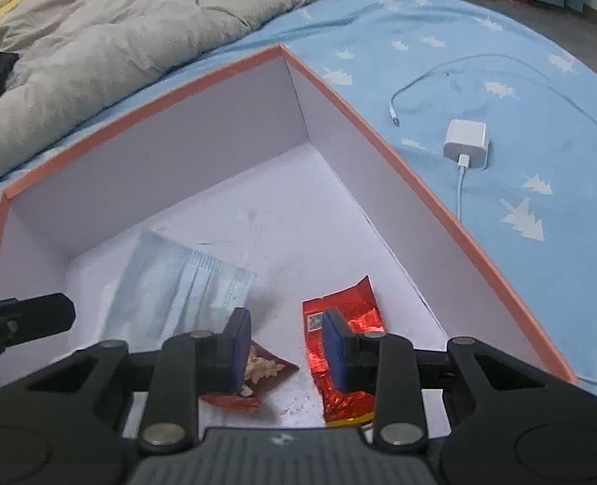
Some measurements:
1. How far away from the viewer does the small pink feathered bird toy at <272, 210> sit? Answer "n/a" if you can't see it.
n/a
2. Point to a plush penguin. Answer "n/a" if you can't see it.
n/a
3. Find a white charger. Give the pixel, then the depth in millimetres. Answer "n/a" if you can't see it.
<466, 145>, 342 mm
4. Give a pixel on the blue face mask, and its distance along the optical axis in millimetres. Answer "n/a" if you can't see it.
<179, 293>, 289 mm
